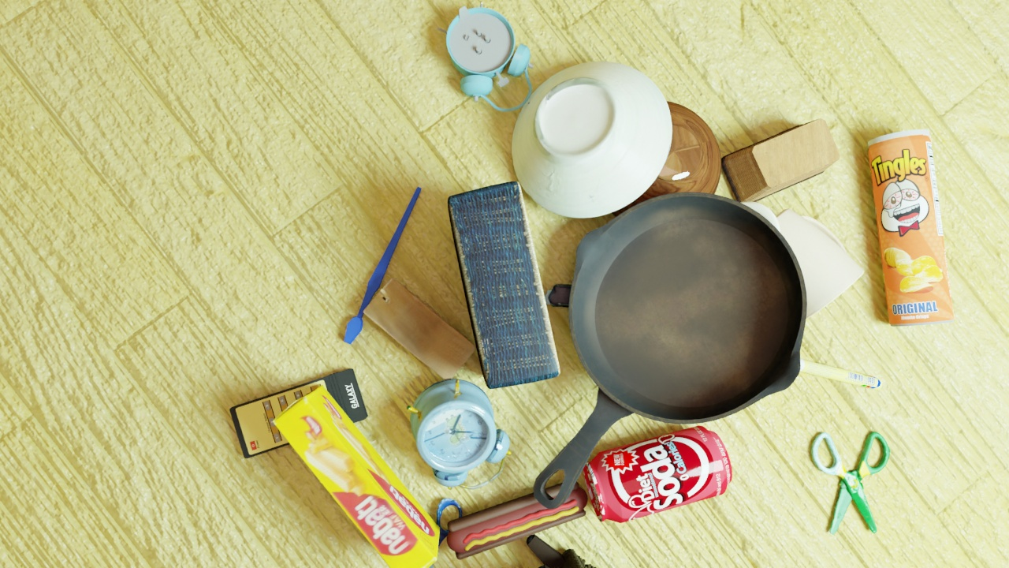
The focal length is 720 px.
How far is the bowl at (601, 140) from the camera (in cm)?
74.9
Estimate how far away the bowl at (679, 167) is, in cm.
78.5
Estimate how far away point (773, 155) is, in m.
0.770
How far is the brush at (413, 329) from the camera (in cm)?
76.9
